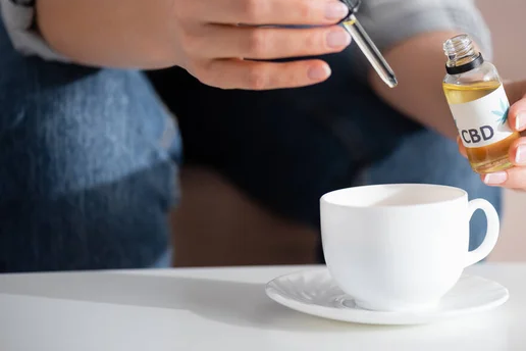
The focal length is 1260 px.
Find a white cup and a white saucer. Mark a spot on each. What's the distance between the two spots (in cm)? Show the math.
White cup: pixel (402, 243), depth ≈ 70.1 cm
White saucer: pixel (345, 307), depth ≈ 73.5 cm
Difference in the image plane ≈ 5.0 cm
Depth difference = 73.5 − 70.1 = 3.4 cm
Total distance = √(difference in the image plane² + depth difference²) = √(5.0² + 3.4²) = 6.0 cm
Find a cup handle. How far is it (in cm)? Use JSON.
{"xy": [489, 231], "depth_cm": 75.5}
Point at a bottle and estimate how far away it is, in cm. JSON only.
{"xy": [478, 106], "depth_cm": 77.1}
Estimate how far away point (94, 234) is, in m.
1.06
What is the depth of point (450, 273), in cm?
71.8
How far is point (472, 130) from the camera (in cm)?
78.5
